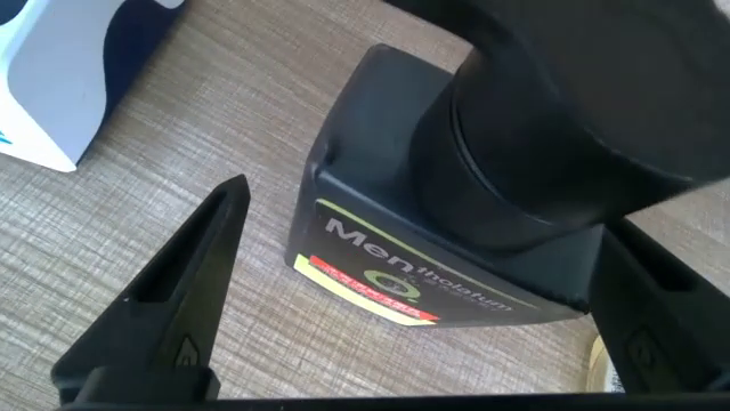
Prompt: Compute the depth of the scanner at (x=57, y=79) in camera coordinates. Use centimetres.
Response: 11.3 centimetres

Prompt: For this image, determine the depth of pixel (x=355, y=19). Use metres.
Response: 0.195 metres

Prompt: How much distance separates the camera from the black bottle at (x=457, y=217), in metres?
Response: 0.060 metres

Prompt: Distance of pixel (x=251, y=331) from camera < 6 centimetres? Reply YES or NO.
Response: NO

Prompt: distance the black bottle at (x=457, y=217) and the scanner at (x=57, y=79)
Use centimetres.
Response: 12.8 centimetres

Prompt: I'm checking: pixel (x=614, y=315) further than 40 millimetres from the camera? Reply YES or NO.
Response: YES

